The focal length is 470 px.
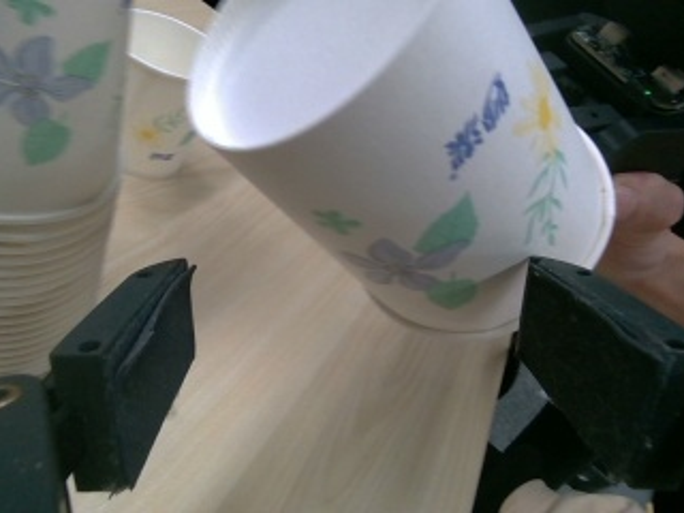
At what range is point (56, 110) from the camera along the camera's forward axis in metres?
0.109

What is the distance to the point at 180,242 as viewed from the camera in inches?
10.76

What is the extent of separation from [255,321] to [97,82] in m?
0.171

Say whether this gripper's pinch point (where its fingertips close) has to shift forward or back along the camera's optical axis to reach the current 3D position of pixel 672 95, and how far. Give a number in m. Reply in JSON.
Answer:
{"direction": "forward", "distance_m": 0.045}

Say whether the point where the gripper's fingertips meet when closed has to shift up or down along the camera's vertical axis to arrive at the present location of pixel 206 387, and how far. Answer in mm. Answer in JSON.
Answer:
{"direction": "down", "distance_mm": 56}

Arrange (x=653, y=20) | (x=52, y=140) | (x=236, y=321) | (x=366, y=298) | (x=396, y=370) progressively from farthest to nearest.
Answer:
(x=366, y=298), (x=396, y=370), (x=236, y=321), (x=653, y=20), (x=52, y=140)

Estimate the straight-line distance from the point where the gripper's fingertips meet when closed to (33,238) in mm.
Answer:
94

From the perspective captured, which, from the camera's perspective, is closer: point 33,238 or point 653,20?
point 33,238

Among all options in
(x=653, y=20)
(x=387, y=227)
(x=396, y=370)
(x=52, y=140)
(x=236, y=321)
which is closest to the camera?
(x=387, y=227)

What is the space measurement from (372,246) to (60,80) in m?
0.083

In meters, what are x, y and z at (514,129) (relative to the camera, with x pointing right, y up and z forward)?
(0.031, 0.023, 0.085)

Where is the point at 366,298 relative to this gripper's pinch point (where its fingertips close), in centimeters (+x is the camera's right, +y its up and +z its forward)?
(1.4, -2.1, 20.8)

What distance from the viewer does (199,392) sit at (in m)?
0.218

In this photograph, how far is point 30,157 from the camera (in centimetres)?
11.3

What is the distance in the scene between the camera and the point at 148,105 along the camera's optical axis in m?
0.252

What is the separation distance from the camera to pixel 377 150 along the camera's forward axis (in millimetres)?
74

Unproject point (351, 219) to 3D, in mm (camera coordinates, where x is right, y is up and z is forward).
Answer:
(2, 7, 86)

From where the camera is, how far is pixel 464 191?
85mm

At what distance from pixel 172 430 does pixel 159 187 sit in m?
0.162

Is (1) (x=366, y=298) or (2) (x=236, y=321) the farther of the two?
(1) (x=366, y=298)

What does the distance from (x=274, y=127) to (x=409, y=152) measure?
2.2 centimetres

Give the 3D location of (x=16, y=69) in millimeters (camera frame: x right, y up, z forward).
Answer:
(-72, 41, 97)

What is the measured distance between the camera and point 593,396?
76 millimetres

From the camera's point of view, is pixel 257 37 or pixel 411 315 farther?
pixel 411 315

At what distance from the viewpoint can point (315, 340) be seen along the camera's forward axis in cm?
27.5

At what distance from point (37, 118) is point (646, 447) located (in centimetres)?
13.7

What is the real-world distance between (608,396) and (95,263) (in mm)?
161
